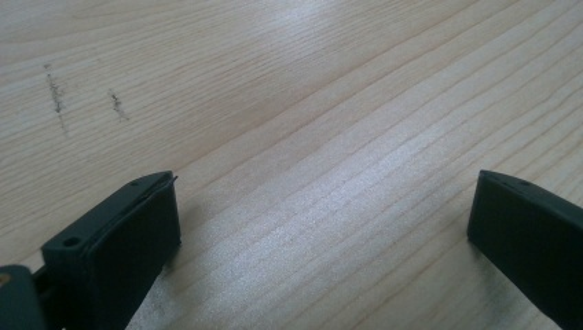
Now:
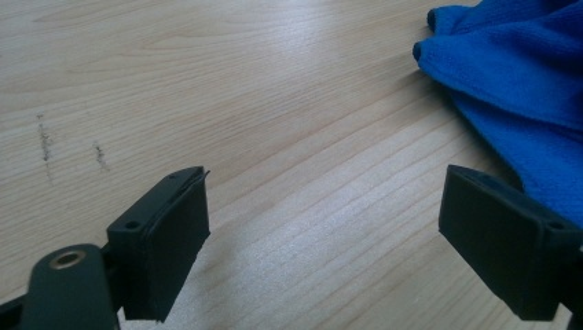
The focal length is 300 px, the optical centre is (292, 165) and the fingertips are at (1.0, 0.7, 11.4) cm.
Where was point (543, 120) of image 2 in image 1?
out of view
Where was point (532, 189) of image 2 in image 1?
out of view
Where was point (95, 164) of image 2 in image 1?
[112, 113]
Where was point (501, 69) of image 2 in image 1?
out of view
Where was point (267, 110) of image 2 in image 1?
[297, 48]
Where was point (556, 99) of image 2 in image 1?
out of view
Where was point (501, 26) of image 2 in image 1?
out of view
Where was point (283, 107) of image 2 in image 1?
[317, 43]
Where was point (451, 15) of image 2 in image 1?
out of view
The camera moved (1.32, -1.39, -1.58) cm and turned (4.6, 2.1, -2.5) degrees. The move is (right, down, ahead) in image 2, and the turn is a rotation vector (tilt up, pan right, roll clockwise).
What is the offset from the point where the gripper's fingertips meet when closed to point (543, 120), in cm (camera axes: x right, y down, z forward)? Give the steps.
Match in image 1: out of view, so can't triangulate
Depth ≈ 14.4 cm
Right of the camera ≈ 12.2 cm
Down from the camera ≈ -2.2 cm
From the fingertips = (right, down, depth) - fingertips = (12.2, -2.2, 14.4) - (1.0, 0.7, 11.4) = (11.2, -2.9, 3.0) cm
Between the fingers? no
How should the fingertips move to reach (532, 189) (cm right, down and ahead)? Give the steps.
Match in image 1: out of view, so can't triangulate
Depth ≈ 12.2 cm
Right of the camera = (x - centre x) · depth / focal length = (532 - 292) · 12.2 / 300 = 9.8 cm
Down from the camera = (y - centre y) · depth / focal length = (189 - 165) · 12.2 / 300 = 1.0 cm
From the fingertips = (right, down, depth) - fingertips = (9.8, 1.0, 12.2) - (1.0, 0.7, 11.4) = (8.8, 0.3, 0.8) cm
Between the fingers? no
